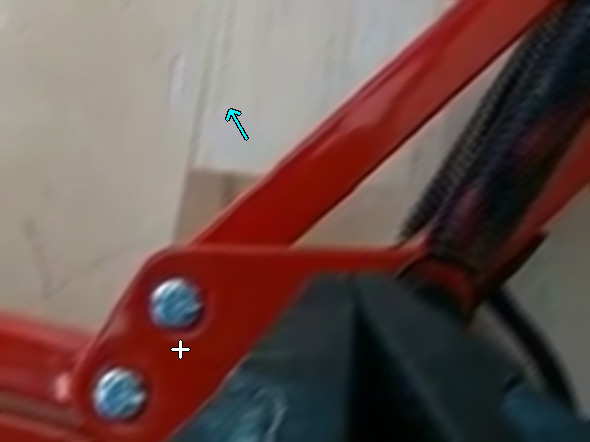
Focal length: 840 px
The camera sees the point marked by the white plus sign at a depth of 11.3 centimeters.
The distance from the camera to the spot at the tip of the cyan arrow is 15.4 centimeters.
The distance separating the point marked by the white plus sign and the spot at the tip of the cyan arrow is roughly 5.6 centimeters.
